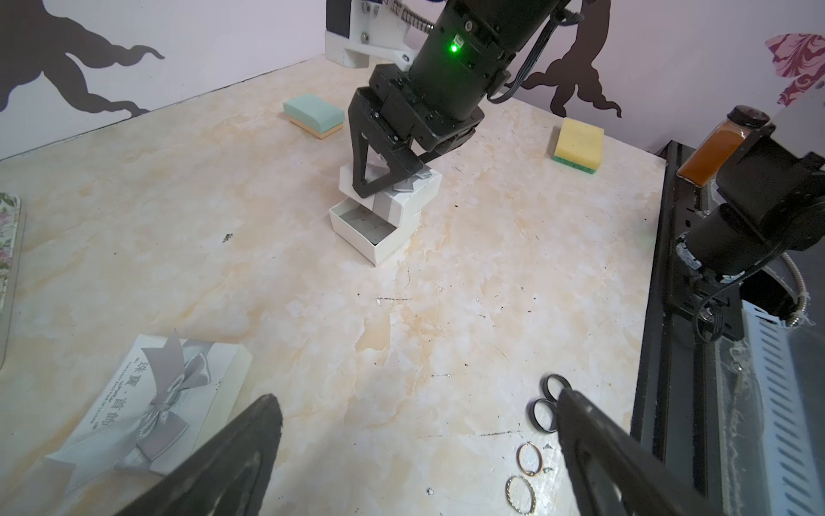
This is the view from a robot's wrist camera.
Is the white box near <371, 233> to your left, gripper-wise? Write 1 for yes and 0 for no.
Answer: 1
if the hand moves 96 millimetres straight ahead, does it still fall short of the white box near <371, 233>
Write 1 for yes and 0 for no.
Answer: 1
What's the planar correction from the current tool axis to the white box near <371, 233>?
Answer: left by 47 millimetres / down by 37 millimetres
